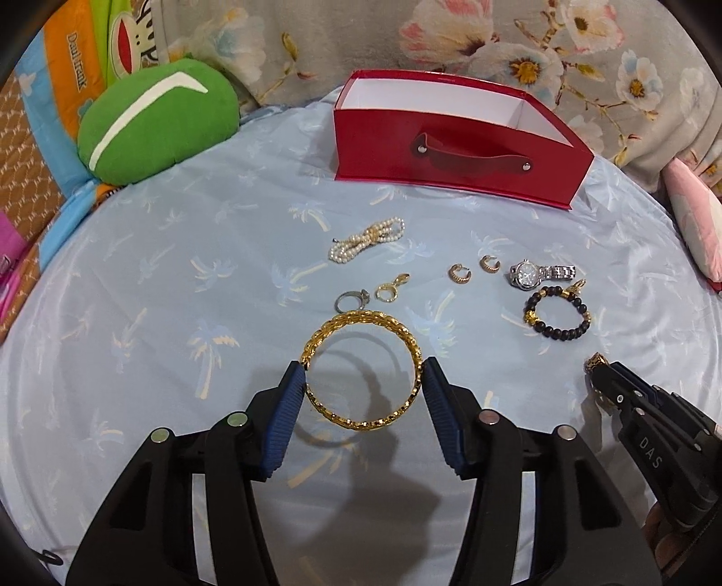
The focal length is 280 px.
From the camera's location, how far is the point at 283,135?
393 mm

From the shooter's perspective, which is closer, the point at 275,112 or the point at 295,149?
the point at 295,149

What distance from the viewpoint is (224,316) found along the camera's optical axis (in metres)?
0.183

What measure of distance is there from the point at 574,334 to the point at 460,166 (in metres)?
0.200

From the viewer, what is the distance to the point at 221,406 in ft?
0.462

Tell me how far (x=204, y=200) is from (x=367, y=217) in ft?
0.666

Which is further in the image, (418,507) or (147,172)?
(147,172)

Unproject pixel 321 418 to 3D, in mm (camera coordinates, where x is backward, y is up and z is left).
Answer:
(-141, -69, 21)

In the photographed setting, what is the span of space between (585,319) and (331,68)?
0.593 m

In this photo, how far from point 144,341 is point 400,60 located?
0.601 meters

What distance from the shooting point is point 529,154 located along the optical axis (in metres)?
0.247

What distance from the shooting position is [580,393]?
14.2 cm

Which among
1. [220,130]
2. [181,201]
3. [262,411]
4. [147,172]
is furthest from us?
[220,130]

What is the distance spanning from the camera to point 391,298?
194 mm

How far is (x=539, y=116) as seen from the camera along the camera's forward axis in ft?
1.079

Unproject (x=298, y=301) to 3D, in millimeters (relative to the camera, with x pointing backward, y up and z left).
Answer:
(-193, -6, 44)

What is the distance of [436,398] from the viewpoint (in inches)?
3.74

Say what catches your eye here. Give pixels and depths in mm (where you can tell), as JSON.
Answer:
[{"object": "gold bangle", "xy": [364, 368]}, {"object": "green cushion", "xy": [158, 121], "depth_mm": 328}, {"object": "red box", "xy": [456, 157], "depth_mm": 244}]
